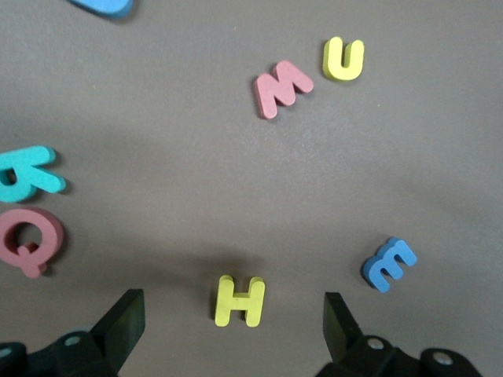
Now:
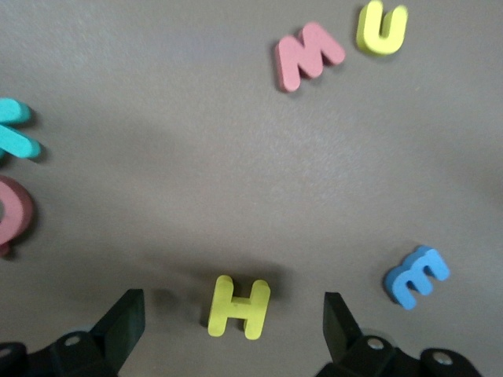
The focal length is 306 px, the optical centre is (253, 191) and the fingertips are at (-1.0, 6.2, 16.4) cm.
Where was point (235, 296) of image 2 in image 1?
[235, 292]
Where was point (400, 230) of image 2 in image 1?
[372, 226]
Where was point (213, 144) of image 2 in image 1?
[208, 167]
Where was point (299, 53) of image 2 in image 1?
[274, 87]
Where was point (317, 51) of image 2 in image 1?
[290, 84]
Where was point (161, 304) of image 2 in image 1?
[173, 300]
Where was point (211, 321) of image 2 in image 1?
[217, 314]
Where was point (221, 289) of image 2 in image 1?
[223, 287]
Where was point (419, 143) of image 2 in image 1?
[383, 151]
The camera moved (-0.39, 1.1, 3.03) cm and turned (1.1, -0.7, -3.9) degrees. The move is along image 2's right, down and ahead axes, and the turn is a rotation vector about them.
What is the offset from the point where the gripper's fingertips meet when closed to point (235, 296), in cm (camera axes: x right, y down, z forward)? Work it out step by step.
Match in image 1: (235, 292)
Lens distortion: small
Without the rotation = (235, 292) rotated by (-1.1, 0.7, 3.9) degrees = (232, 297)
Parallax in x = 232 - 235 = -3 px, too small to triangulate
Depth by eye ≈ 16.1 cm
Right of the camera = (x - centre x) × depth / focal length = (235 - 253) × 16.1 / 306 = -0.9 cm
Down from the camera = (y - centre y) × depth / focal length = (296 - 191) × 16.1 / 306 = 5.5 cm
From the fingertips = (right, down, depth) - fingertips = (-0.9, 5.5, 16.1) - (-1.0, 6.2, 16.4) = (0.1, -0.7, -0.3) cm
Would the fingertips close on that exact spot? yes
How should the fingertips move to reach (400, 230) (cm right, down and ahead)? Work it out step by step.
Match in image 1: (372, 226)
Lens distortion: small
Without the rotation = (372, 226) rotated by (-1.1, 0.7, 3.9) degrees = (374, 240)
Parallax in x = 374 - 400 = -26 px
Pixels from centre = 374 - 253 = 121 px
Depth = (focal length × move right - pixels from centre × move ahead) / parallax = (306 × (-0.39) - 121 × 3.03) / (-26) = (-119.34 - 366.63) / (-26) = -485.97 / (-26) = 18.7 cm
Right of the camera = (x - centre x) × depth / focal length = (400 - 253) × 18.7 / 306 = 9.0 cm
Down from the camera = (y - centre y) × depth / focal length = (230 - 191) × 18.7 / 306 = 2.4 cm
From the fingertips = (right, down, depth) - fingertips = (9.0, 2.4, 18.7) - (-1.0, 6.2, 16.4) = (10.0, -3.8, 2.3) cm
Would the fingertips close on that exact spot? no
